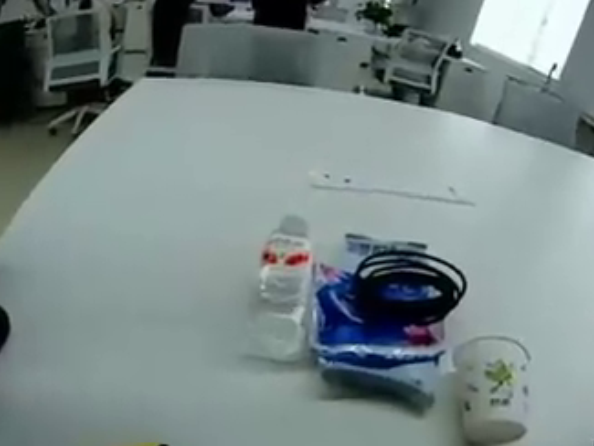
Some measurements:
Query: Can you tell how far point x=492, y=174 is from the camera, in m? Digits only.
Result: 0.78
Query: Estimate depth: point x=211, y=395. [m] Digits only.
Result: 0.29
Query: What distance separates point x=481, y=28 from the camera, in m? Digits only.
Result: 3.82
